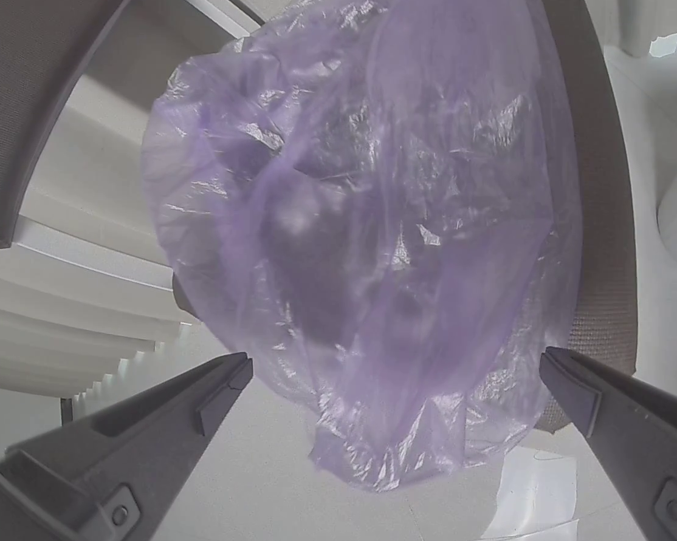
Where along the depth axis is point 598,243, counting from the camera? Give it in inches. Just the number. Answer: 4.5
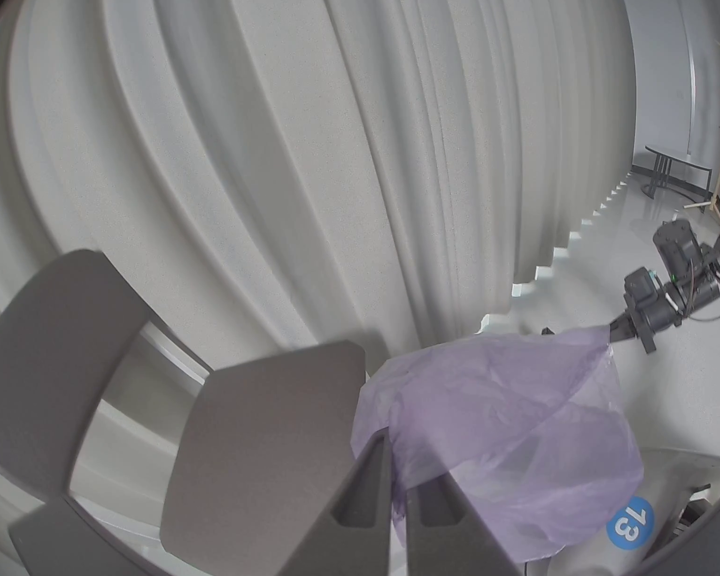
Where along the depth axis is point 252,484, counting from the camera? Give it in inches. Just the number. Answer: 10.5
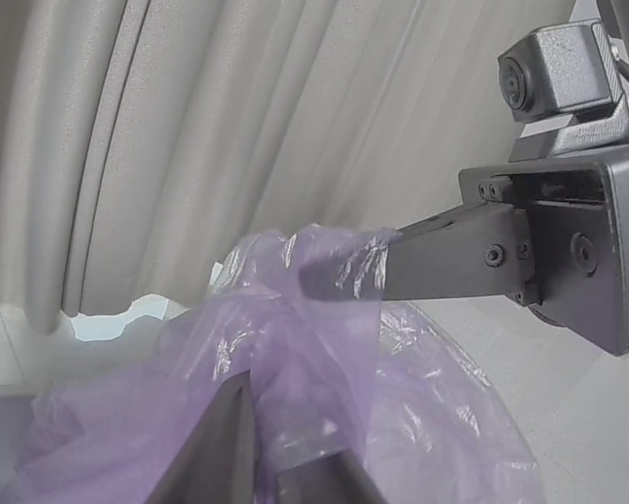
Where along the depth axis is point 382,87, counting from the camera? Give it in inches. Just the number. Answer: 35.4
